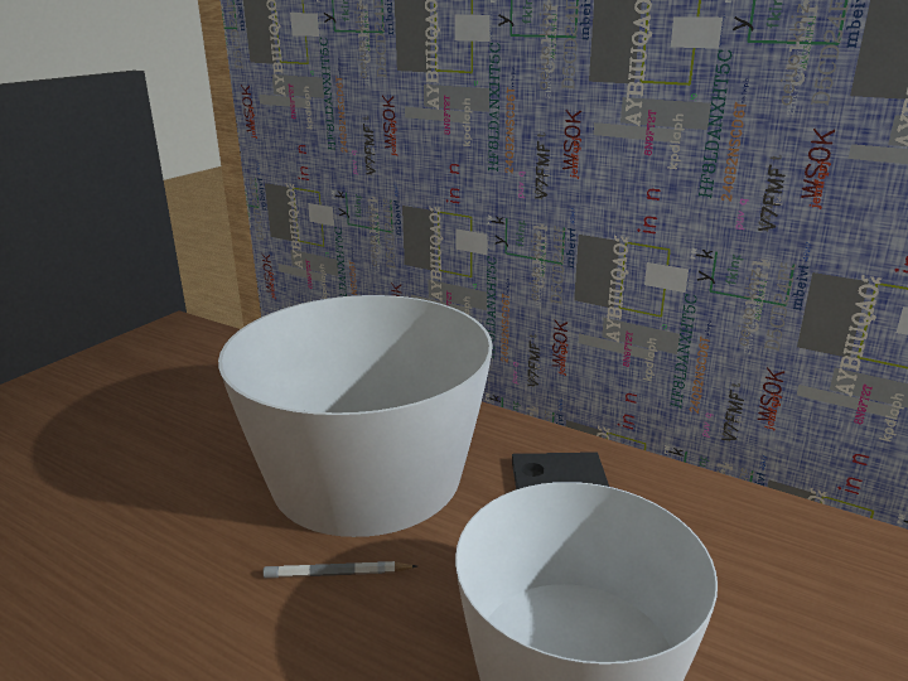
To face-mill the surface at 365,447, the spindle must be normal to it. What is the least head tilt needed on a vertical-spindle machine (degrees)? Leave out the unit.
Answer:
79
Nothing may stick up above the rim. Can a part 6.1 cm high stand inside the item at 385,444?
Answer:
yes
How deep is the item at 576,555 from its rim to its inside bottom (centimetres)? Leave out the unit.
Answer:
8.3
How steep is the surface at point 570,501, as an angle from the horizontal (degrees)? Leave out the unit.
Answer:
83
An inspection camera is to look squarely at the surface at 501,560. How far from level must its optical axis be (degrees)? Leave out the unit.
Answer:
9
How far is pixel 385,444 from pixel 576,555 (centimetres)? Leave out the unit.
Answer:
16.3
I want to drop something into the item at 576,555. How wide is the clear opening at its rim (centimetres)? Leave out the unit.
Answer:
15.6
